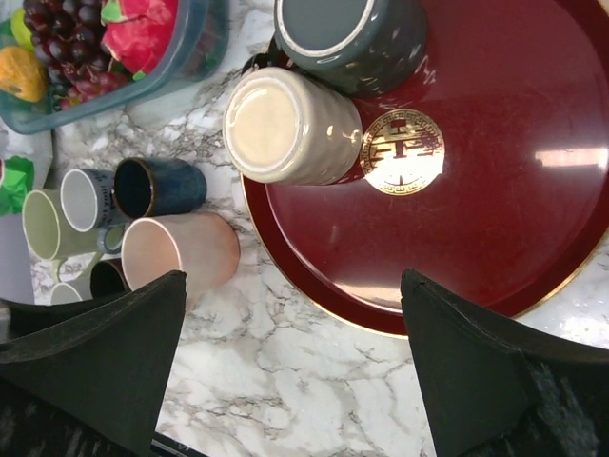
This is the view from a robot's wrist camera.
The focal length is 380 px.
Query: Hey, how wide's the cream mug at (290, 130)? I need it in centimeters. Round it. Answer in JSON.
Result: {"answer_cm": 8}
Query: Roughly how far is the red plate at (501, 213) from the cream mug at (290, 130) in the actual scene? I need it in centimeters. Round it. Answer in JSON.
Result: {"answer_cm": 17}
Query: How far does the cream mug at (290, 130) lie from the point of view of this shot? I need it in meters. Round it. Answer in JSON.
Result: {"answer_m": 0.26}
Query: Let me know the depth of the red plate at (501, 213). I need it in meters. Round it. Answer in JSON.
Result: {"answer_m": 0.28}
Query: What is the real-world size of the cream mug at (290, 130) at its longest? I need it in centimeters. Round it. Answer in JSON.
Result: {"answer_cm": 11}
